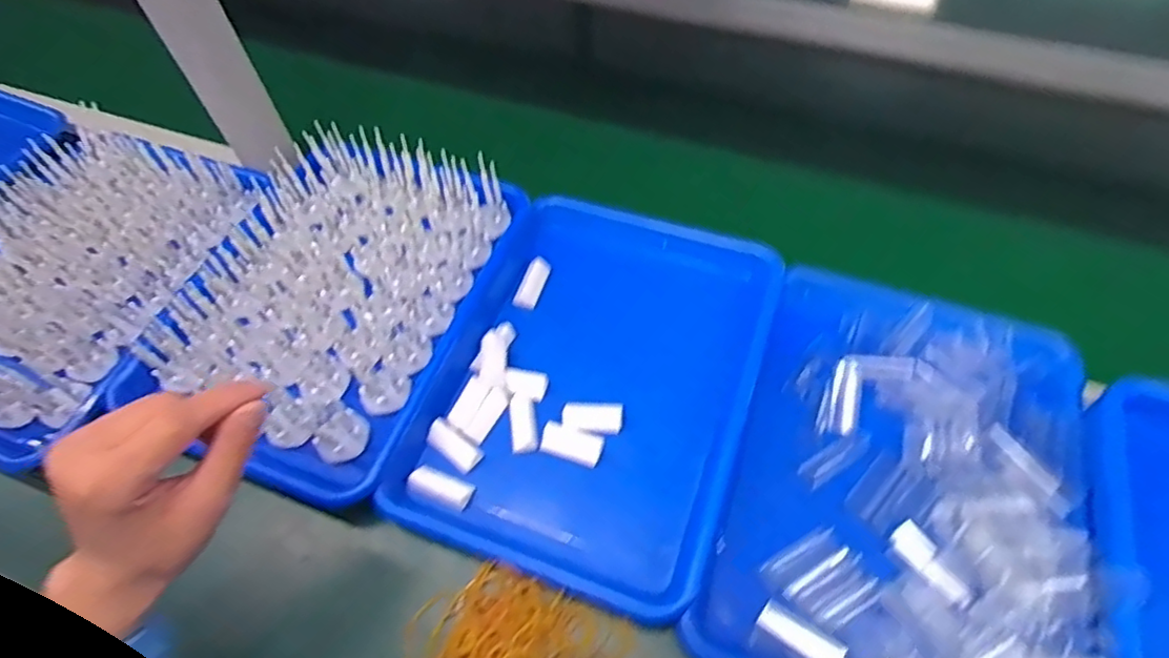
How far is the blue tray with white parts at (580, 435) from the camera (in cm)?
53.0
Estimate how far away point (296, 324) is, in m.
0.51
